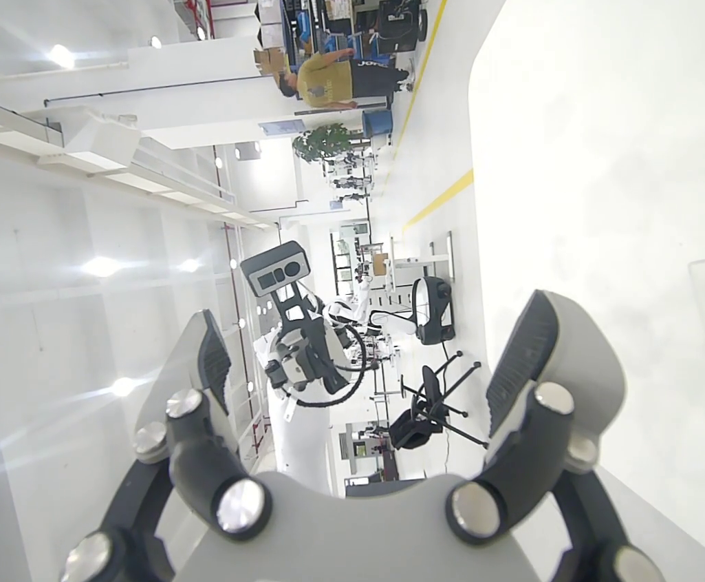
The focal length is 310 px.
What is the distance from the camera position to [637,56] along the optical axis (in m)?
0.234

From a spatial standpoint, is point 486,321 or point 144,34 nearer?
point 486,321

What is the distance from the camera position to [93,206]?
4446 millimetres

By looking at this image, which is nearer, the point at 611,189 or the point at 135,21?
the point at 611,189

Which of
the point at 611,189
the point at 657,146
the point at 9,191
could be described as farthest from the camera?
the point at 9,191

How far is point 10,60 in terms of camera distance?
138.23 inches

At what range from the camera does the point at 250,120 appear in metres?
4.660

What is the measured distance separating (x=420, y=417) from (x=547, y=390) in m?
3.012

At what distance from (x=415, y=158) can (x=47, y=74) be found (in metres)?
4.788

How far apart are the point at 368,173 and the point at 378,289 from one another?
159.14 inches

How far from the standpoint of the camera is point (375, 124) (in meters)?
4.997

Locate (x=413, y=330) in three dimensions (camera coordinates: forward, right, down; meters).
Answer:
(3.260, 0.650, 0.424)

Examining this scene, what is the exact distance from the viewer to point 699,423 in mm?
213

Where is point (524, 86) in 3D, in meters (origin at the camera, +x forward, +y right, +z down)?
(0.391, 0.225, -0.266)

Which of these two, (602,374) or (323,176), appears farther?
(323,176)

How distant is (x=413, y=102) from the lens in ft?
12.001

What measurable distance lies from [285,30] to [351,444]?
6992mm

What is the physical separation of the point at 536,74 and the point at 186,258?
255.49 inches

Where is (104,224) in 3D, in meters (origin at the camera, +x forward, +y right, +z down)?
(4.540, -3.575, -0.966)

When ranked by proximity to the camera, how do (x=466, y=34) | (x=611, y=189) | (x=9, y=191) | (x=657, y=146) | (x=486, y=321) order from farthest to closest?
(x=9, y=191) → (x=466, y=34) → (x=486, y=321) → (x=611, y=189) → (x=657, y=146)

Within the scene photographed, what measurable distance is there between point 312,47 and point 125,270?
422.2 cm

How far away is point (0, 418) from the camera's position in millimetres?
3181

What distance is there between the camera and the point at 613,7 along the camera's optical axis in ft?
0.825
